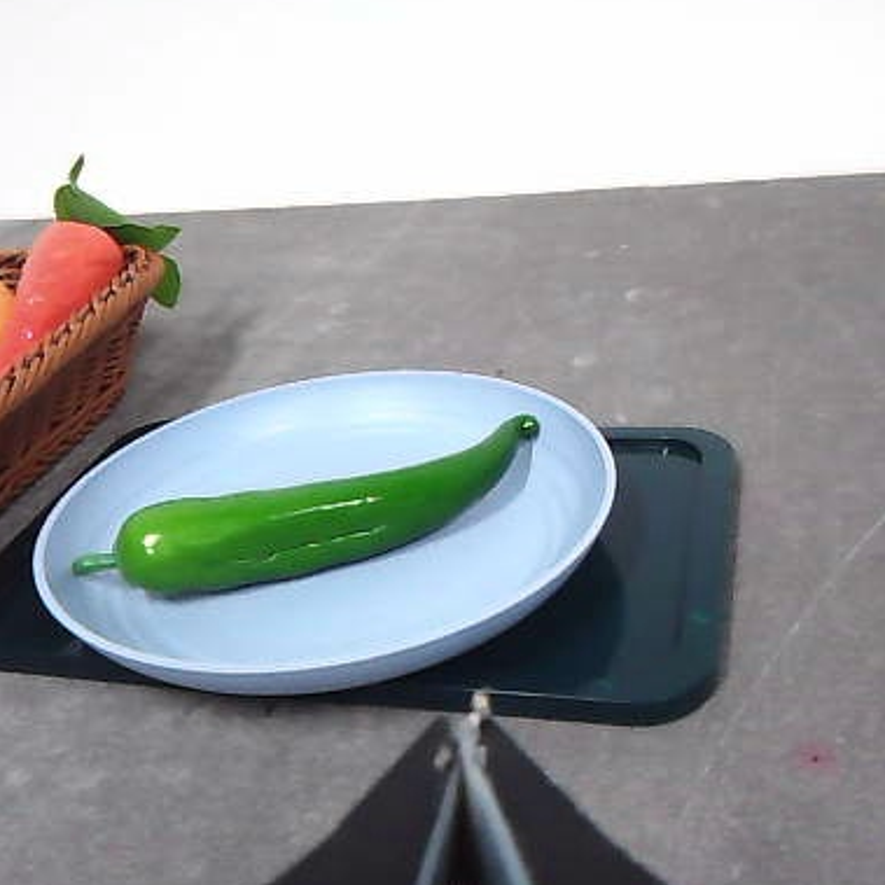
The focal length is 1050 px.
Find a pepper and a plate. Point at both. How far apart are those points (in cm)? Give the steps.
Pepper: pixel (180, 545), depth ≈ 34.4 cm
Plate: pixel (388, 615), depth ≈ 34.4 cm
Gap across the image ≈ 7.2 cm
Depth gap = 34.4 - 34.4 = 0.0 cm
Straight-line distance = sqrt(gap across the image^2 + depth gap^2) = sqrt(7.2^2 + 0.0^2) = 7.2 cm
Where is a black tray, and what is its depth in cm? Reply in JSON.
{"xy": [622, 647], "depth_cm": 32.2}
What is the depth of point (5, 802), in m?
0.304
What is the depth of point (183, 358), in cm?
56.7
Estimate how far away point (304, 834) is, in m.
0.281
